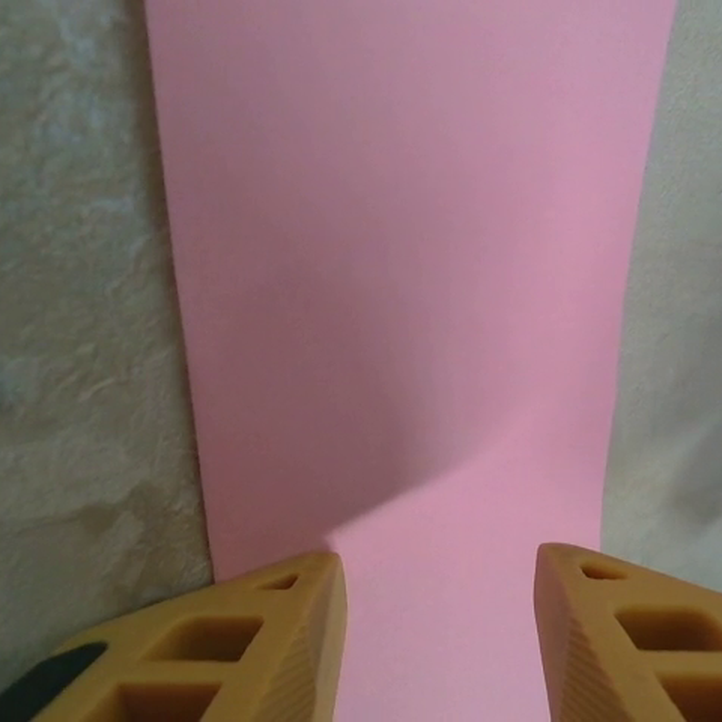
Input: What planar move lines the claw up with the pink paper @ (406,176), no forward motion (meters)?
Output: left 0.004 metres and up 0.058 metres
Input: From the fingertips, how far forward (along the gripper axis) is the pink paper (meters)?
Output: roughly 0.017 metres
